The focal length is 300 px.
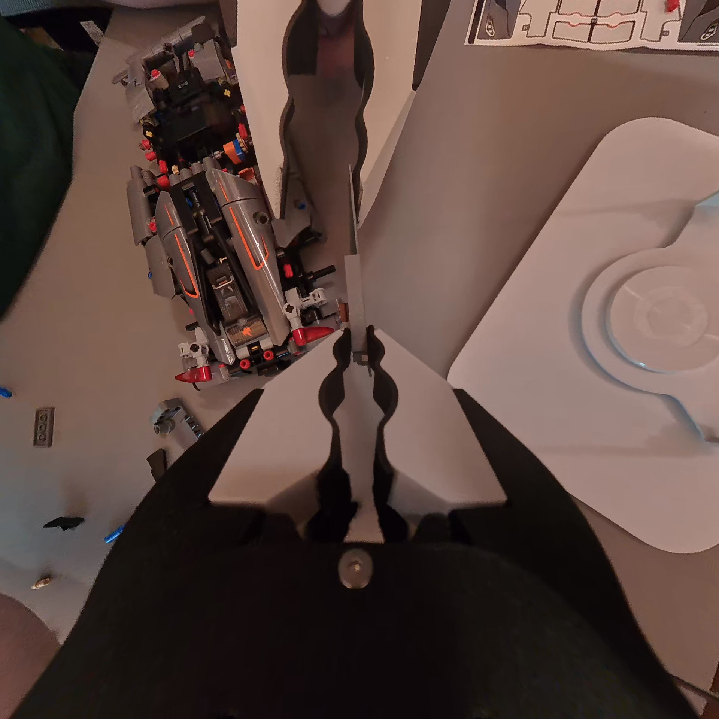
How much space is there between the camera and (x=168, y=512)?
61mm

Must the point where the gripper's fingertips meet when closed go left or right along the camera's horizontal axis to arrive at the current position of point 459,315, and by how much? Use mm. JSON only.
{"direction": "right", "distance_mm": 67}

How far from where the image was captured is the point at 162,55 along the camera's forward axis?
0.225 m

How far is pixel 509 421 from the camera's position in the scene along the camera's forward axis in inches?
7.44

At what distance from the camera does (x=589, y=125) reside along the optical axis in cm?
19.9

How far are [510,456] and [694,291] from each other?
189 mm

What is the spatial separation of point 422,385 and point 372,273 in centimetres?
14.1

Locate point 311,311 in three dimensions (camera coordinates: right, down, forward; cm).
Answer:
(-3.0, -3.0, 18.7)

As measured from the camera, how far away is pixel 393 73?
13.3 centimetres

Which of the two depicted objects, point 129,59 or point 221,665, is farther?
point 129,59

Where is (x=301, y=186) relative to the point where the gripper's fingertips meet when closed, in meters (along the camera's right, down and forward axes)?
(-0.037, -0.094, 0.038)

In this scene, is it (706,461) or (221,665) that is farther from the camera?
(706,461)

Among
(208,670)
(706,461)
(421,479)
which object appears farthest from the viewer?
(706,461)

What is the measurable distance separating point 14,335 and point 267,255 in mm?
278

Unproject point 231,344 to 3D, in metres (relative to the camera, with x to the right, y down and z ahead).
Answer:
(-0.078, -0.009, 0.183)

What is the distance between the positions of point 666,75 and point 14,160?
0.479 m

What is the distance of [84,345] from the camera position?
0.258 metres

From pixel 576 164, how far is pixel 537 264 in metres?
0.073

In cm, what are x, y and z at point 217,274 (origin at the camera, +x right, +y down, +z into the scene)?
(-8.2, -4.9, 17.4)

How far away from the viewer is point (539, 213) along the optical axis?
0.656 ft

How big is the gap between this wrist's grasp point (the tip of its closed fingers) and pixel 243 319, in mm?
76

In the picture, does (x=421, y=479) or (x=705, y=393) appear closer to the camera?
(x=421, y=479)

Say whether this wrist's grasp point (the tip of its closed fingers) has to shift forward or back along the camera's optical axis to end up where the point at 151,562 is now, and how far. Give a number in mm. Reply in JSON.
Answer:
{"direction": "back", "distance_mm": 99}

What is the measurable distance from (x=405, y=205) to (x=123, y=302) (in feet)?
0.802

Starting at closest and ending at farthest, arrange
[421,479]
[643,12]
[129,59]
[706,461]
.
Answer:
[421,479], [706,461], [643,12], [129,59]

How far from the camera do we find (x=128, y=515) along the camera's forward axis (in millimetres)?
236

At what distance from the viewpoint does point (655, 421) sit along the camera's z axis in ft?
0.571
